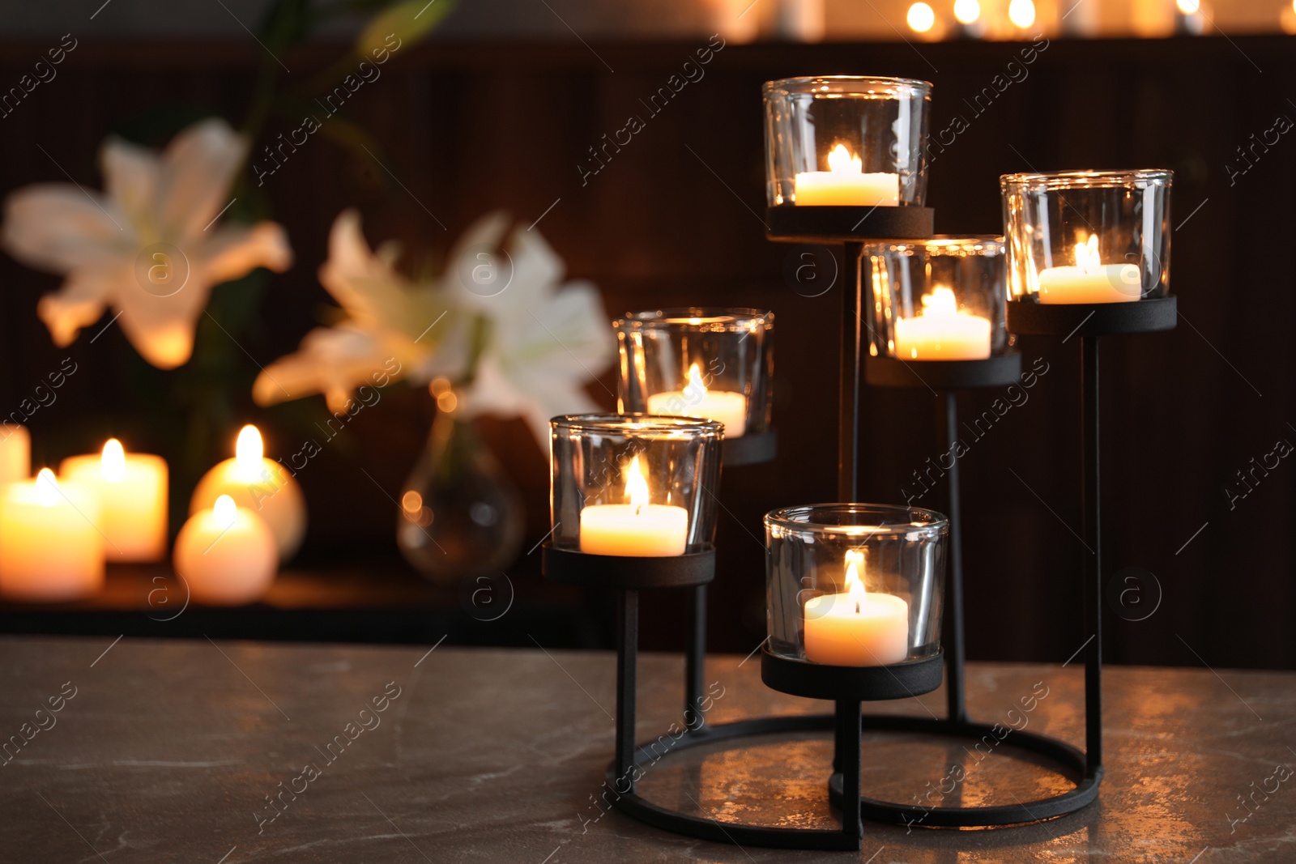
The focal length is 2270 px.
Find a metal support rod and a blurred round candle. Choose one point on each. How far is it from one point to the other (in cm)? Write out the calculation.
Metal support rod: pixel (1095, 550), depth ≈ 88.2 cm
Blurred round candle: pixel (257, 491), depth ≈ 136.7 cm
Offset in the image plane ≈ 40.9 cm
Depth offset = 136.7 - 88.2 = 48.5 cm
Distance = sqrt(offset in the image plane^2 + depth offset^2) = sqrt(40.9^2 + 48.5^2) = 63.4 cm
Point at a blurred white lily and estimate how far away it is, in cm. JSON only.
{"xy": [455, 328], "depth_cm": 130.4}
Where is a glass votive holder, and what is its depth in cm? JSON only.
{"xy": [854, 583], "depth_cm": 80.8}
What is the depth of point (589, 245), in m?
1.576
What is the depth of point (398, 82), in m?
1.581
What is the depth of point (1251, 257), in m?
1.495
